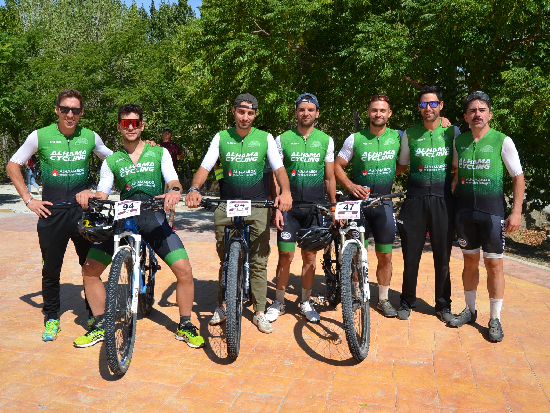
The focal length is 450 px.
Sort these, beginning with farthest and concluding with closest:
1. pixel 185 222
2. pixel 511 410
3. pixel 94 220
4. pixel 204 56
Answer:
pixel 185 222, pixel 204 56, pixel 94 220, pixel 511 410

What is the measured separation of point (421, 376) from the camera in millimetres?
3493

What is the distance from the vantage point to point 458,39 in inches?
300

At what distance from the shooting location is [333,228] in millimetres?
4241

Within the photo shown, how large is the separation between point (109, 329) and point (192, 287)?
952mm

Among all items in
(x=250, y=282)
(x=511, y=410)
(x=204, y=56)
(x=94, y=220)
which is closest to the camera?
(x=511, y=410)

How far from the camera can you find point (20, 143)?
2566 cm

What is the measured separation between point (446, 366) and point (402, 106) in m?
6.77

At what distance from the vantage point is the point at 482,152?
13.7ft

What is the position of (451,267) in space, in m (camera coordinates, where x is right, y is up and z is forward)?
(2.60, -0.91, 6.63)

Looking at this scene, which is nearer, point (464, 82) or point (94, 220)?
point (94, 220)

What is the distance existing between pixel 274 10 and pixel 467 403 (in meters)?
6.18

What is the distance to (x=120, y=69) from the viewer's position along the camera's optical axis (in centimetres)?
1866

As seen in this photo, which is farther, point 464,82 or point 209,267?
point 464,82

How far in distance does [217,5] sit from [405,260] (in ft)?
18.7

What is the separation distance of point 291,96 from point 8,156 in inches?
1119

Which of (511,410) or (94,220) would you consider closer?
(511,410)

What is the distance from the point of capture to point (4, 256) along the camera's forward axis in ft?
24.7

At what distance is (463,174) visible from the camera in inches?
169

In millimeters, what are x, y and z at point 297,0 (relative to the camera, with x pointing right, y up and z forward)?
(355, 3261, 7115)

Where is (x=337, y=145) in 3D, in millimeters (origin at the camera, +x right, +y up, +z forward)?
(1837, 1814, 13266)

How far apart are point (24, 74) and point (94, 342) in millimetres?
20451

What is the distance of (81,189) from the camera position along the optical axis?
4.30 m
